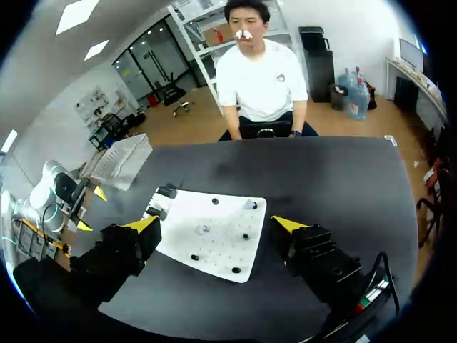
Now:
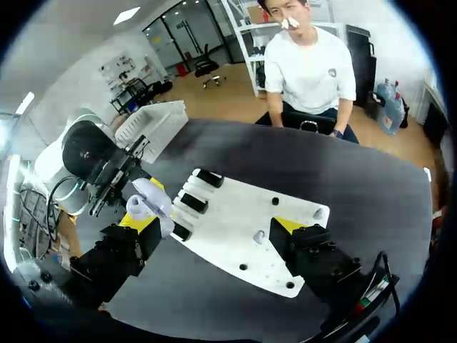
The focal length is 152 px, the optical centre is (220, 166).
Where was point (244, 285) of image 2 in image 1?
[201, 275]
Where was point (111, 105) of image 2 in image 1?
[89, 142]
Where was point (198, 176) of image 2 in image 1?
[158, 192]
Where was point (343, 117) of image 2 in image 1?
[298, 118]
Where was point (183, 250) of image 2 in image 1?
[153, 253]
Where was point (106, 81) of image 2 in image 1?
[82, 119]
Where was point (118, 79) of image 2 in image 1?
[94, 116]
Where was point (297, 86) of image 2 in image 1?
[250, 97]
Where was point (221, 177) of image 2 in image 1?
[173, 190]
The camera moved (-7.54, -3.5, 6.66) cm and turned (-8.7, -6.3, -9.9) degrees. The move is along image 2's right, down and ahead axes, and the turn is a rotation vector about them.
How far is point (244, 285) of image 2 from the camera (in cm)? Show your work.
Same point in image 1: (201, 275)
Lens distortion: too large to triangulate
Depth ≈ 18.0 cm
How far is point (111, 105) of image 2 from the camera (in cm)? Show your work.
Same point in image 1: (89, 142)
Lens distortion: too large to triangulate
Depth ≈ 279.0 cm
